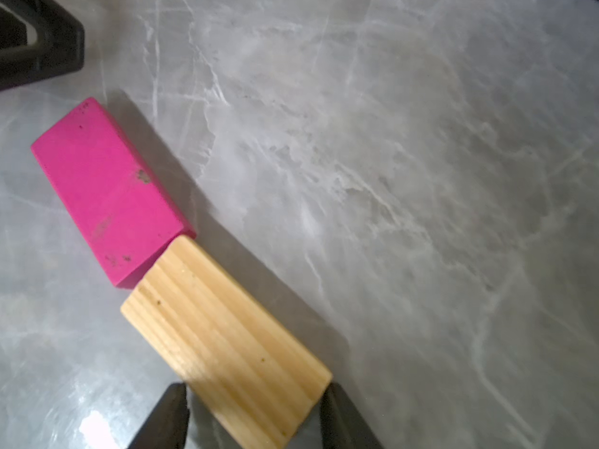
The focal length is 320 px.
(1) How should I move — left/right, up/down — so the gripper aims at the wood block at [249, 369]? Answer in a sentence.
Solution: Go 0.1 inches left and 0.5 inches up.
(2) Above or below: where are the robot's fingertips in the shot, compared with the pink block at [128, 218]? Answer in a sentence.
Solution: The robot's fingertips appear below the pink block at [128, 218] in the shot.
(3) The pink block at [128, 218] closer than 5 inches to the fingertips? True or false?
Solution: true
